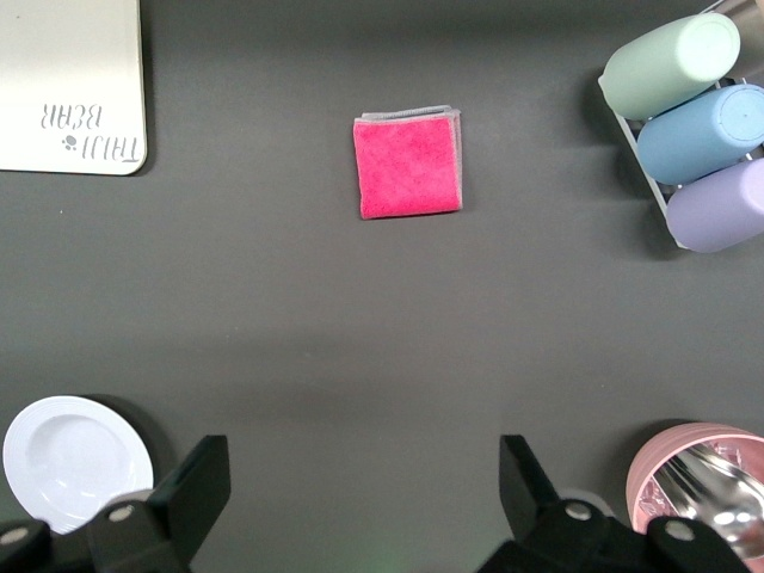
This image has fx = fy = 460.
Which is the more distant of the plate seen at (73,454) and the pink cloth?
plate
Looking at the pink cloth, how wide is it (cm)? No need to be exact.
12
